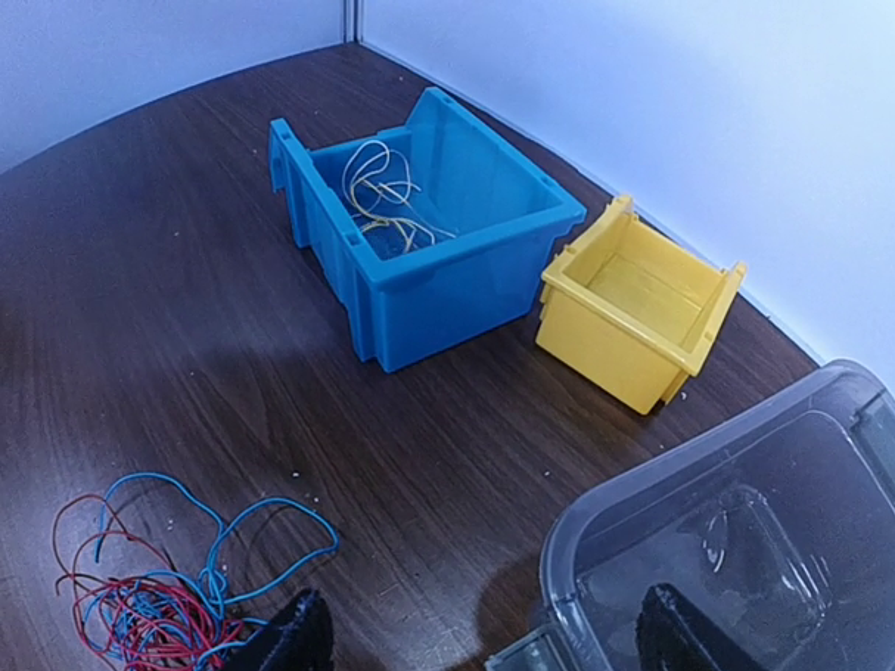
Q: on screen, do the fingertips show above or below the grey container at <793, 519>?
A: Below
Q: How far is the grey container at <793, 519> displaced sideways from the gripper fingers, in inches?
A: Right by 8.7 inches
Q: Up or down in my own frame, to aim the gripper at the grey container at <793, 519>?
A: Down
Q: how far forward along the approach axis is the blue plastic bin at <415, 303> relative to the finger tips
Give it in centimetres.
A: 22.6 centimetres
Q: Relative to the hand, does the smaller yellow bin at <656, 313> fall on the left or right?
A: Right
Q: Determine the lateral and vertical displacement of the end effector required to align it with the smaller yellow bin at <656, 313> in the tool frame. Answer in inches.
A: Right by 6.1 inches; down by 2.1 inches
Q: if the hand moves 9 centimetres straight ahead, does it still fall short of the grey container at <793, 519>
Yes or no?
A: Yes
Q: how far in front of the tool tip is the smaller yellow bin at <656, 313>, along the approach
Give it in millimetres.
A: 339 millimetres
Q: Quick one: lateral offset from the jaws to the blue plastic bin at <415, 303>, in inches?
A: Left by 1.6 inches
